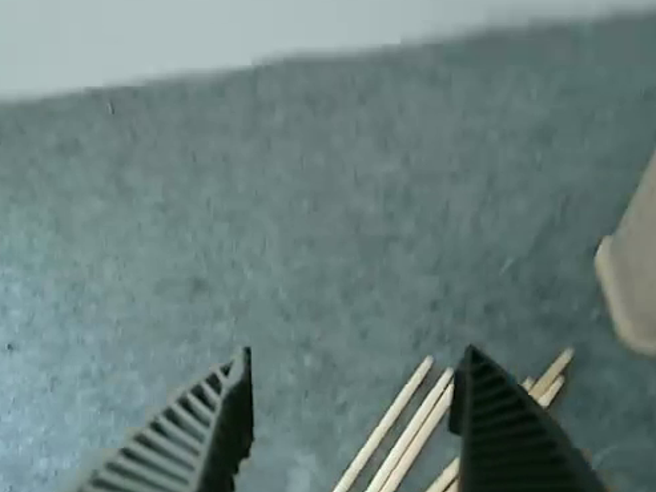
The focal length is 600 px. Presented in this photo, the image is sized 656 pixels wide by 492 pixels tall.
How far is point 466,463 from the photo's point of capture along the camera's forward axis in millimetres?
90

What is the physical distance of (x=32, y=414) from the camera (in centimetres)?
35.5

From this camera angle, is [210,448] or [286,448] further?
[286,448]

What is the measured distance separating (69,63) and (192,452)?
1.511ft

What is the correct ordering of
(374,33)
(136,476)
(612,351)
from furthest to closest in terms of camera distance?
(374,33) → (612,351) → (136,476)

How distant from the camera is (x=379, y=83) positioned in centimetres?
39.6

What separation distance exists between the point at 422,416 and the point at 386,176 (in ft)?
0.47

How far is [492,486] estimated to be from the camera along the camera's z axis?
85 mm

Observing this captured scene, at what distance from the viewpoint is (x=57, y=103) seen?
1.476 ft

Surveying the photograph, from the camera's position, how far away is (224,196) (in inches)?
15.19

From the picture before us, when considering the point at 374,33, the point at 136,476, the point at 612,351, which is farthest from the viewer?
the point at 374,33

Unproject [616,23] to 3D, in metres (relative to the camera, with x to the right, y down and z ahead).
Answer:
(0.181, -0.140, 0.387)

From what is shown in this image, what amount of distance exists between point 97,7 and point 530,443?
456 mm

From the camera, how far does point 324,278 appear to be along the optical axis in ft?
1.14

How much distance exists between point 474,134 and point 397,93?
5.8cm

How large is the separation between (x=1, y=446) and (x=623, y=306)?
357mm

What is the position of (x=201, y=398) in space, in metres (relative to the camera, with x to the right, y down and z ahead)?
(-0.023, 0.028, 0.110)

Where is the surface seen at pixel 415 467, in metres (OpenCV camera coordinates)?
(0.044, 0.110, 0.297)

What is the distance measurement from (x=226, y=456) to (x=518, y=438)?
0.05 m

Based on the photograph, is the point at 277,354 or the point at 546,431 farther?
the point at 277,354

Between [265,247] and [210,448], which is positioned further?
[265,247]

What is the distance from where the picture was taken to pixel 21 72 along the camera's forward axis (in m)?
0.48

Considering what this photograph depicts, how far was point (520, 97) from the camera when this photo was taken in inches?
14.64
